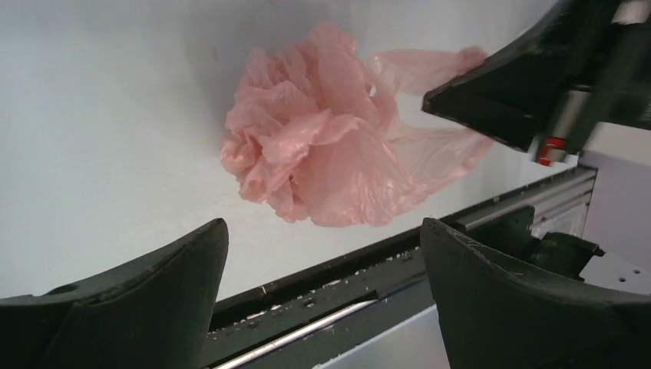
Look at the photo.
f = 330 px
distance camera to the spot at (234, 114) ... 21.9 cm
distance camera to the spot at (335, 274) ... 41.1 cm
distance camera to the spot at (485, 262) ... 9.1 cm
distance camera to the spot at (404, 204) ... 21.8 cm
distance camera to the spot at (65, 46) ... 22.9 cm
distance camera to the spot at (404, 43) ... 36.2 cm
